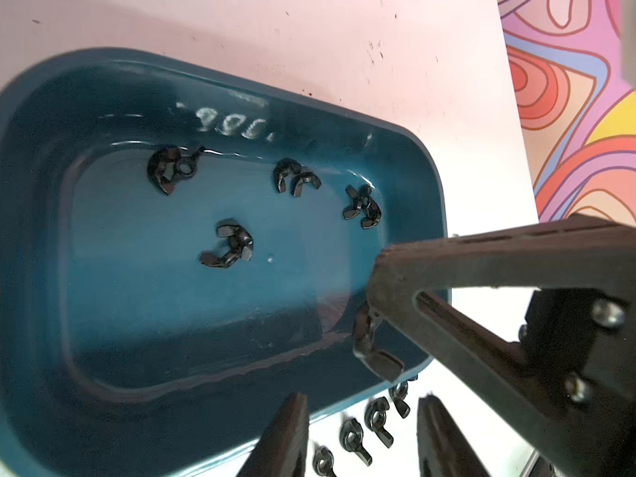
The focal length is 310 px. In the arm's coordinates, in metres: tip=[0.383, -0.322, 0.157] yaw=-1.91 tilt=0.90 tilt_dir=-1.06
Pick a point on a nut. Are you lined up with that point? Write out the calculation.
Nut: pixel (372, 346)
Where the gripper would land, going straight down: (223, 350)
Gap right in the image: about 0.014 m
Gap up in the image: about 0.015 m
Image right, in the arm's axes = (cos(yaw), sin(yaw)) = (cos(-1.91), sin(-1.91)) = (-0.333, -0.943)
Image up, in the arm's axes = (-sin(yaw), cos(yaw)) = (0.943, -0.333)
Move = gap right * image right + gap up * image up = 0.014 * (-0.333, -0.943) + 0.015 * (0.943, -0.333) = (0.009, -0.018) m
Goal = tip + move = (0.383, -0.322) + (0.009, -0.018) = (0.392, -0.340) m
Distance to move = sqrt(0.009^2 + (-0.018)^2) = 0.02012 m
Lined up (within 0.02 m)? 0.02012 >= 0.02, so no
